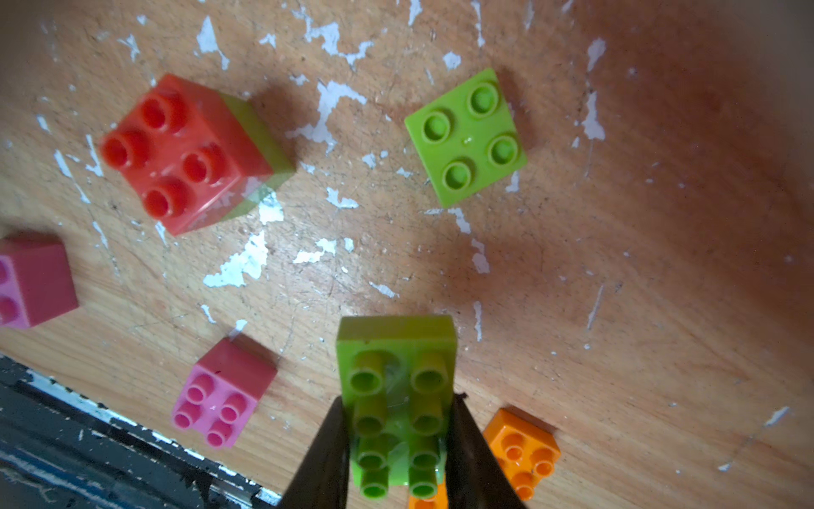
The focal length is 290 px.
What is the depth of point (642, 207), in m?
0.115
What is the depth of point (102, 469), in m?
0.171
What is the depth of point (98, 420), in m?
0.162
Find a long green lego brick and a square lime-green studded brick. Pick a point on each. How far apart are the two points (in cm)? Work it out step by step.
Long green lego brick: at (238, 107), depth ≈ 10.4 cm
Square lime-green studded brick: at (462, 130), depth ≈ 9.5 cm
Gap in the image plane ≈ 8.0 cm
Depth gap = 10.4 - 9.5 = 0.9 cm
Straight-line distance = √(gap in the image plane² + depth gap²) = √(8.0² + 0.9²) = 8.1 cm
